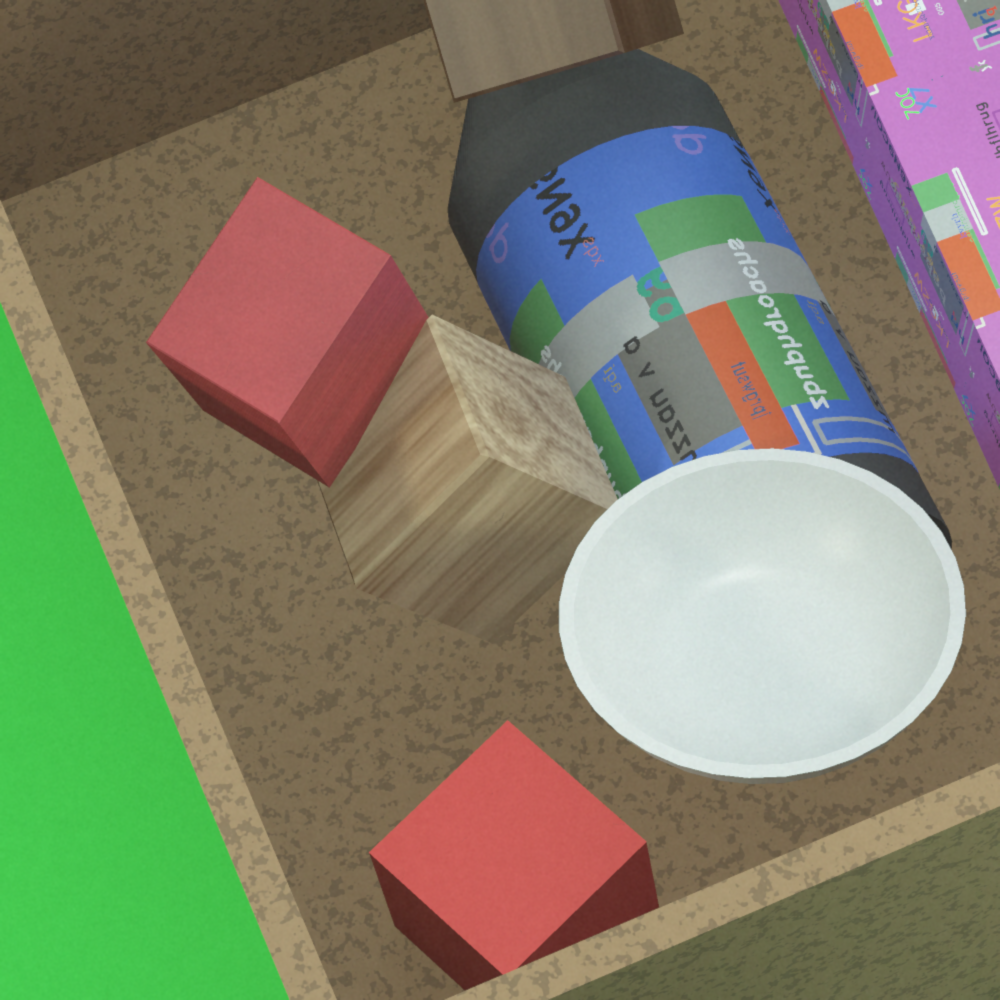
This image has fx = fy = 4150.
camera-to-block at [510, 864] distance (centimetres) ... 86.6
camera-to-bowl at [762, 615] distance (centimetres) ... 85.7
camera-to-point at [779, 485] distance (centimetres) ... 85.9
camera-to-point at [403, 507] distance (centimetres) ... 86.4
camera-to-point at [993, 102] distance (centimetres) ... 84.0
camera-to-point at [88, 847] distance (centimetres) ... 92.7
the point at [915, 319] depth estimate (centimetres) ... 96.4
